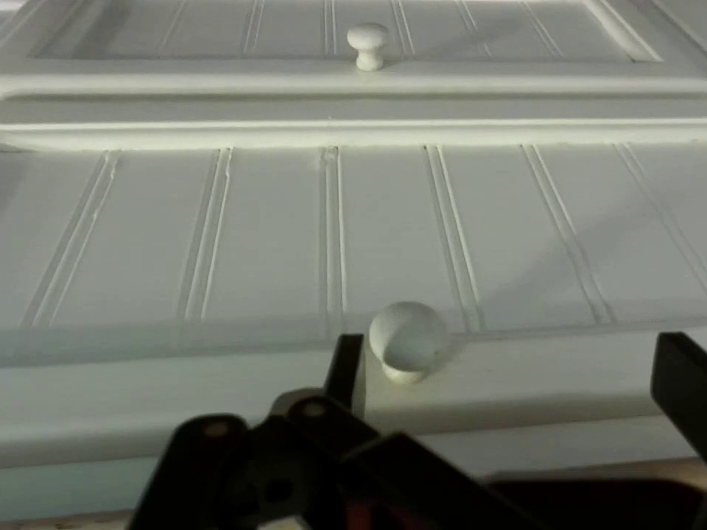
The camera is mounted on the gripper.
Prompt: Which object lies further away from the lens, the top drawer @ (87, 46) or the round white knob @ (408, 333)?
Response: The top drawer

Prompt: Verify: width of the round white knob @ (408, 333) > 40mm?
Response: No

